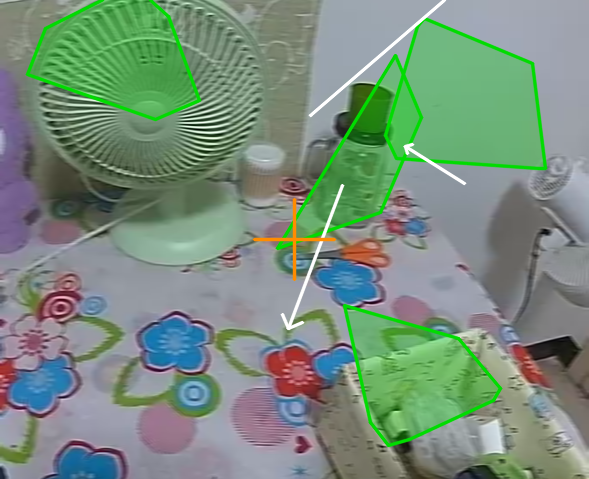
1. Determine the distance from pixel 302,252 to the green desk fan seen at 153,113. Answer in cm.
28.4
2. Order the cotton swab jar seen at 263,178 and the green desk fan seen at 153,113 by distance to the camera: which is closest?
green desk fan
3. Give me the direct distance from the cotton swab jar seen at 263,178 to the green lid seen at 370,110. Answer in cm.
17.2
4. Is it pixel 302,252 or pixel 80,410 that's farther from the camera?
pixel 302,252
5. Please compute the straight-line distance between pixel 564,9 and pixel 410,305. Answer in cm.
61.0
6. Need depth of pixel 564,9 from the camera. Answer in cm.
77.2
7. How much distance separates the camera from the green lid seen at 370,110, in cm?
62.3
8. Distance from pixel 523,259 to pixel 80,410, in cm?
104.0
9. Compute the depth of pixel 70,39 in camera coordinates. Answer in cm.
40.5
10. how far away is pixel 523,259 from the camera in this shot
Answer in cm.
116.4
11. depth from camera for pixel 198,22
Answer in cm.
41.6
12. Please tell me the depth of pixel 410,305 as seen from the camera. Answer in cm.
61.1
